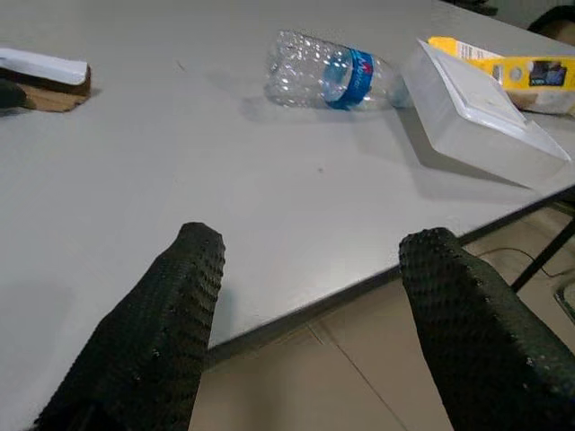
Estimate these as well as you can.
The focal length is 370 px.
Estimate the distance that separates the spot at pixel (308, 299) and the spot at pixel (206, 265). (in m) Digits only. 0.095
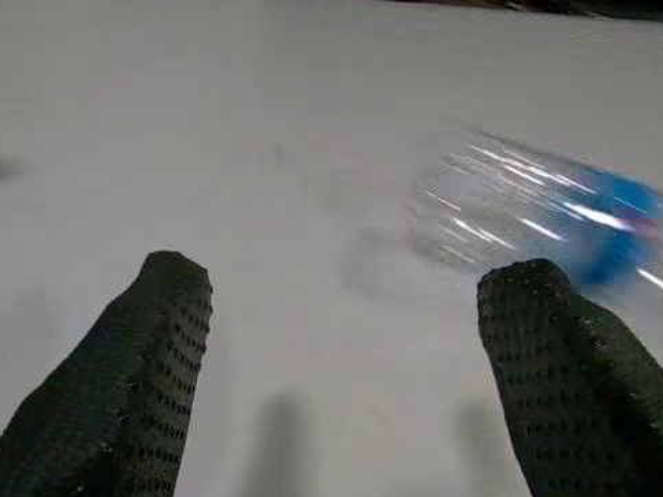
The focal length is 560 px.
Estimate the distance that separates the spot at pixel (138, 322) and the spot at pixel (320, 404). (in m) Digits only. 0.116
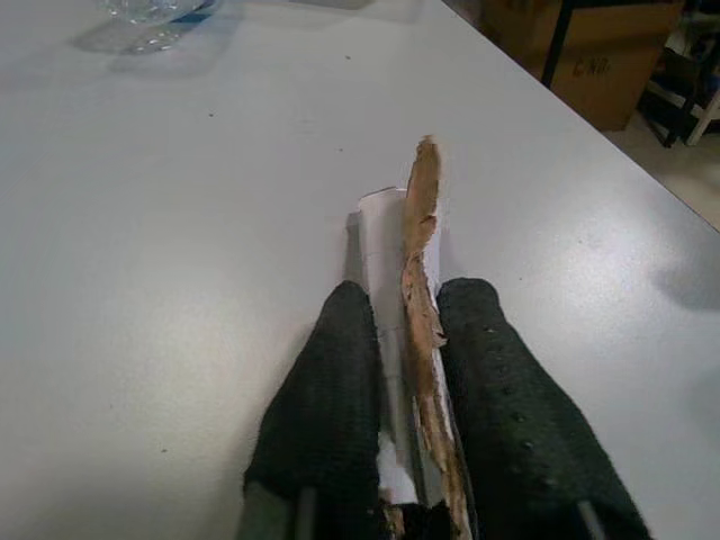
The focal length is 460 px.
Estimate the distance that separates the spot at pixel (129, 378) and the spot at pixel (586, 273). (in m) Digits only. 0.132
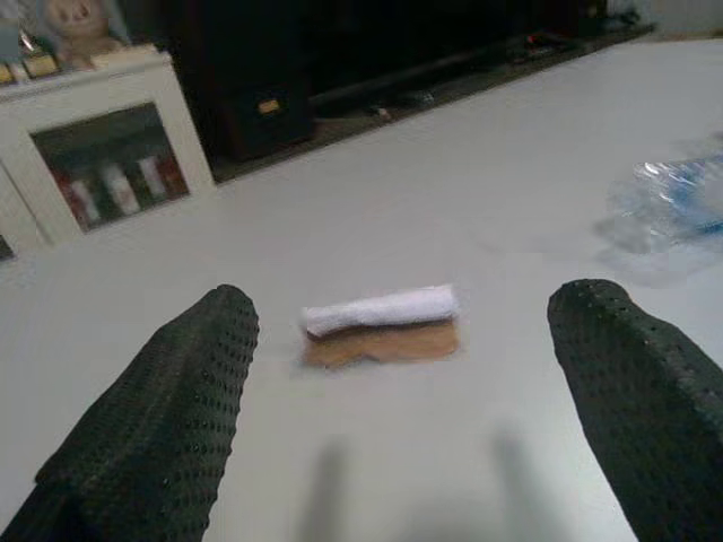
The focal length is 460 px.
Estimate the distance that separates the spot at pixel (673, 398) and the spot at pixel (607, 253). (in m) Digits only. 0.313
